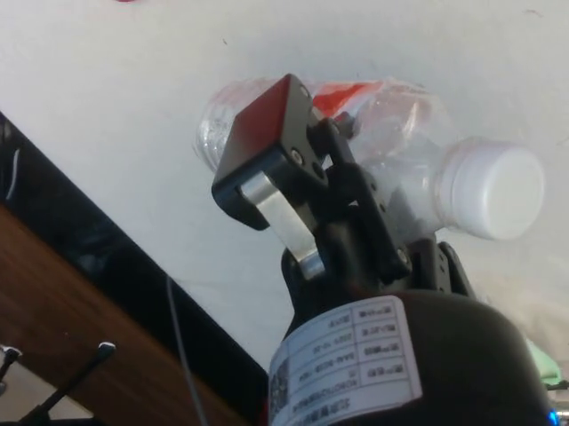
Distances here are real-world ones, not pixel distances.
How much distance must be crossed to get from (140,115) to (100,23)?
0.330 ft

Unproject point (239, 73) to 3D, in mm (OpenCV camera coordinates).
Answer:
(-44, -141, 511)

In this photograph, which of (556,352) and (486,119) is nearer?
(486,119)

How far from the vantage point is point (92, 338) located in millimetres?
1026

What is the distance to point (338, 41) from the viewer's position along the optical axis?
1.541 ft

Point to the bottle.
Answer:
[399, 142]

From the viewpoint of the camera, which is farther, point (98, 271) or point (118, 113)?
point (98, 271)

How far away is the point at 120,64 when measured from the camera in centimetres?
52.9

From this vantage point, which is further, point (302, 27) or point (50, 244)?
point (50, 244)

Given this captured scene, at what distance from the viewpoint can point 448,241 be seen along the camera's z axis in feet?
2.022

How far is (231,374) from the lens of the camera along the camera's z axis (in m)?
1.031

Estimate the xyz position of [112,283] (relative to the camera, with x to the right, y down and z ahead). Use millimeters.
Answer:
(-285, 100, 890)

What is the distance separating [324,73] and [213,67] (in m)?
0.105

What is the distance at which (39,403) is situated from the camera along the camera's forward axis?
1.351 meters

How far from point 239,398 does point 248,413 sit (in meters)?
0.052

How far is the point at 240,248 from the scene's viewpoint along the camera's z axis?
70.1cm

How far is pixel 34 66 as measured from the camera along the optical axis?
550 millimetres

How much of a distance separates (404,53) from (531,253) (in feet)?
0.939
